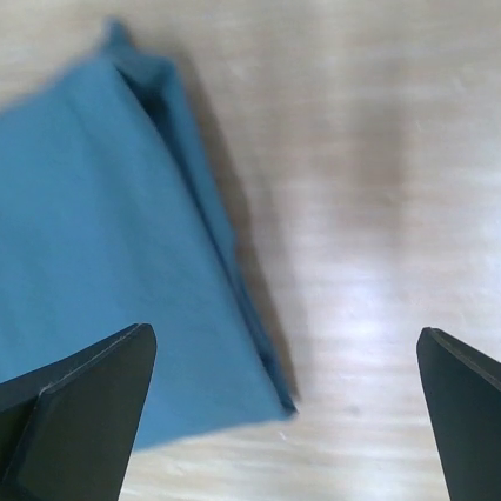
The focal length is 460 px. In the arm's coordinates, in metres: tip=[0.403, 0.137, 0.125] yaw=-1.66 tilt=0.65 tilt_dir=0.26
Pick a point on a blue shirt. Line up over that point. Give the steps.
Blue shirt: pixel (284, 406)
Spot straight below the gripper: (335, 265)
Error right in the image ≈ -0.026 m
Error up in the image ≈ -0.082 m
Image right, in the arm's axes = (cos(yaw), sin(yaw)) = (cos(-1.66), sin(-1.66)) = (-0.089, -0.996)
Image up, in the arm's axes = (-sin(yaw), cos(yaw)) = (0.996, -0.089)
Move = error right × image right + error up × image up = -0.026 × (-0.089, -0.996) + (-0.082) × (0.996, -0.089) = (-0.079, 0.033) m
New position = tip + move = (0.403, 0.137) + (-0.079, 0.033) = (0.324, 0.170) m
Distance to move = √((-0.079)² + 0.033²) = 0.086 m
Already lined up (within 0.02 m)? 0.086 ≥ 0.02, so no
